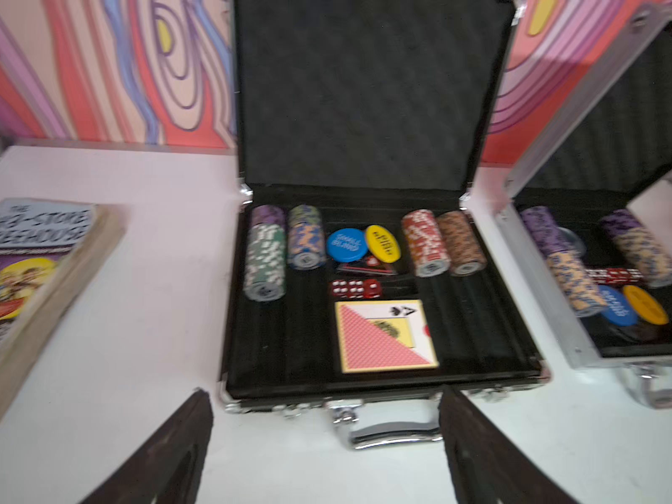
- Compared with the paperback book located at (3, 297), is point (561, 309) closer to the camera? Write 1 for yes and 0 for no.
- 0
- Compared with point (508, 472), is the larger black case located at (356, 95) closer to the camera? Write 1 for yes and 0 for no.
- 0
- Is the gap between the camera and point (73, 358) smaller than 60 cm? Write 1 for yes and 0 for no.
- 1
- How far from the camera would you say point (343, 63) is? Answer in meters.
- 0.301 m from the camera.
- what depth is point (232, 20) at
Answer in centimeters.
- Roughly 26.6 cm from the viewpoint.
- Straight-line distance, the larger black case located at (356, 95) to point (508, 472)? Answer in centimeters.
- roughly 33.0 cm
